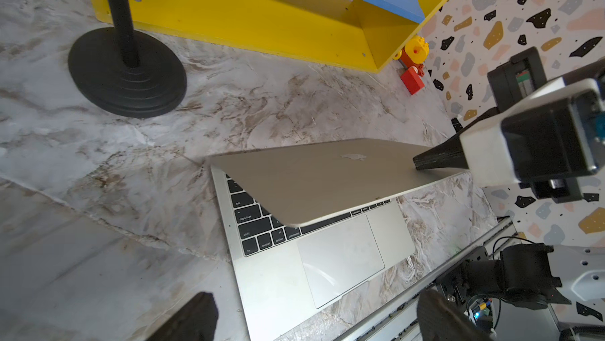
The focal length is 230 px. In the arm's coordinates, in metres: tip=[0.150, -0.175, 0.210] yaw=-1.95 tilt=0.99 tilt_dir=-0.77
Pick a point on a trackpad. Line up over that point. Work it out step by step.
Trackpad: at (338, 252)
Where the gripper would land: (229, 289)
Error right in the image ≈ 0.145 m
Error up in the image ≈ 0.043 m
Image right, in the arm's axes = (cos(yaw), sin(yaw)) = (cos(-1.95), sin(-1.95)) = (-0.370, -0.929)
Image up, in the arm's axes = (-sin(yaw), cos(yaw)) = (0.929, -0.370)
Move = error right × image right + error up × image up = 0.145 × (-0.370, -0.929) + 0.043 × (0.929, -0.370) = (-0.014, -0.151) m
New position = tip + move = (0.150, -0.175) + (-0.014, -0.151) = (0.136, -0.326) m
Length of the move = √((-0.014)² + (-0.151)²) = 0.152 m
Lined up before the move (within 0.02 m)? 0.152 ≥ 0.02, so no
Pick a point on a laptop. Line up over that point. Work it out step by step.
Laptop: at (300, 264)
Where the gripper would land: (229, 289)
Error right in the image ≈ 0.084 m
Error up in the image ≈ 0.026 m
Image right, in the arm's axes = (cos(yaw), sin(yaw)) = (cos(-1.95), sin(-1.95)) = (-0.370, -0.929)
Image up, in the arm's axes = (-sin(yaw), cos(yaw)) = (0.929, -0.370)
Move = error right × image right + error up × image up = 0.084 × (-0.370, -0.929) + 0.026 × (0.929, -0.370) = (-0.007, -0.088) m
New position = tip + move = (0.150, -0.175) + (-0.007, -0.088) = (0.143, -0.263) m
Length of the move = √((-0.007)² + (-0.088)²) = 0.088 m
Lined up before the move (within 0.02 m)? 0.088 ≥ 0.02, so no
